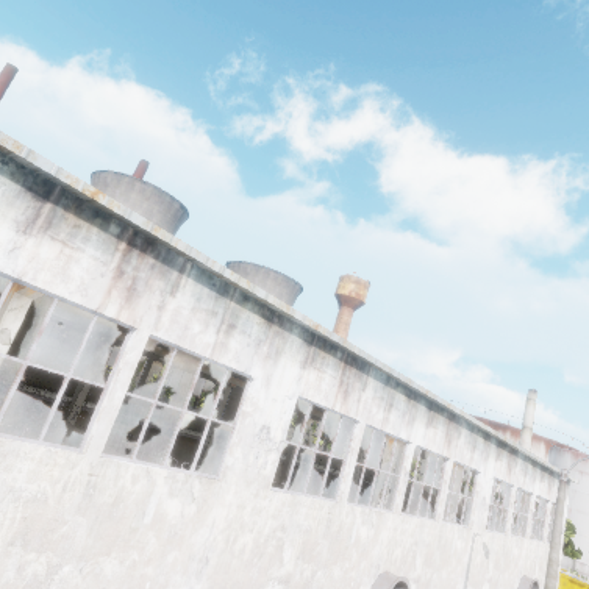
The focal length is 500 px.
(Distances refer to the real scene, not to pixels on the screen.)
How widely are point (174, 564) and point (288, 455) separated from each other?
93.9 feet

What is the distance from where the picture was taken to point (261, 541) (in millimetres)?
14607

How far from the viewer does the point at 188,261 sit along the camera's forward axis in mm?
11621

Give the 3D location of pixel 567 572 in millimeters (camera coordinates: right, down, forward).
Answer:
(25949, 26108, 53972)

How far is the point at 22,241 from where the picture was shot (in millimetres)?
8695

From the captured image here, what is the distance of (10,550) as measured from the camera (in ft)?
30.5

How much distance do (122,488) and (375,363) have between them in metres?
9.39

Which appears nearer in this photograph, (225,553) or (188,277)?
(188,277)

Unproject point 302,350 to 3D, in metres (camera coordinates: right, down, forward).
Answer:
(0.18, 1.57, 15.22)

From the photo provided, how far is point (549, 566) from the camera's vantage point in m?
20.7

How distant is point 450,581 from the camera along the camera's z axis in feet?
81.7

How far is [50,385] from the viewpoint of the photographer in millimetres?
27871

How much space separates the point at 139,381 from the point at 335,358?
1975 cm

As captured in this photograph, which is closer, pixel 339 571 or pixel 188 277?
pixel 188 277

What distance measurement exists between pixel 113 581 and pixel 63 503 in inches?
91.1

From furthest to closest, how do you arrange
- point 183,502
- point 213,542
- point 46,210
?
point 213,542 > point 183,502 > point 46,210

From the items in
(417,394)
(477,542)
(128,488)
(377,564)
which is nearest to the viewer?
(128,488)

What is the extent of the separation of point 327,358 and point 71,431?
31.2 ft

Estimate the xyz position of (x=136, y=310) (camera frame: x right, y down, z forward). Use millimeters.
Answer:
(-3429, 291, 10704)

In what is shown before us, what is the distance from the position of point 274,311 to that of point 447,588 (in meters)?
17.8

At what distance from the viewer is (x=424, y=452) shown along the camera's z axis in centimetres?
4819

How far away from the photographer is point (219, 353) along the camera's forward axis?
500 inches
